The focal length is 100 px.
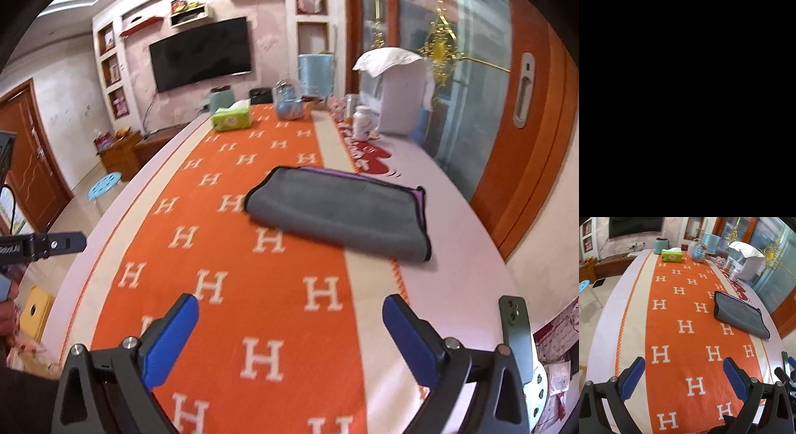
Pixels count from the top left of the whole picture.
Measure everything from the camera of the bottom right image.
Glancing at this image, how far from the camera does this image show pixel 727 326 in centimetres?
35.4

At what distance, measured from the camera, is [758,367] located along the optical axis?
0.946 ft

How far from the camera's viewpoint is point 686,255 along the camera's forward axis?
2.370 ft

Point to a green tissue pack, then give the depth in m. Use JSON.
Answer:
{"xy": [671, 255], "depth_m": 0.538}

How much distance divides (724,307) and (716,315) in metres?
0.06

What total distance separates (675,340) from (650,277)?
1.096 ft

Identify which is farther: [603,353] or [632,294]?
[632,294]

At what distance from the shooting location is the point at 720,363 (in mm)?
270

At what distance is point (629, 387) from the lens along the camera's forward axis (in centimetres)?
6.4

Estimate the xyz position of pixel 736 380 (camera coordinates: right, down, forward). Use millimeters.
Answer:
(45, 48, 75)

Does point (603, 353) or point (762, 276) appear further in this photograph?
point (762, 276)

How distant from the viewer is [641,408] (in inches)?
6.26

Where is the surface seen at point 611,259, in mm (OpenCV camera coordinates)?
(-1497, -1371, 1322)

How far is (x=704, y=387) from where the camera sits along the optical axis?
0.734 feet

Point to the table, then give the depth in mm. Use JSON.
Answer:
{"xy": [605, 324], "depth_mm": 252}

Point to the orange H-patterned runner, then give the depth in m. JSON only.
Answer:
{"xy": [683, 317], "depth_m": 0.333}

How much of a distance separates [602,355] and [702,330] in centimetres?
31.2

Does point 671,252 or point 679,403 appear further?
point 671,252

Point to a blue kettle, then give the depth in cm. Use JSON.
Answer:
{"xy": [698, 254], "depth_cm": 61.1}

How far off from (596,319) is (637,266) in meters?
1.11

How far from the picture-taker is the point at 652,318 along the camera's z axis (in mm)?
304
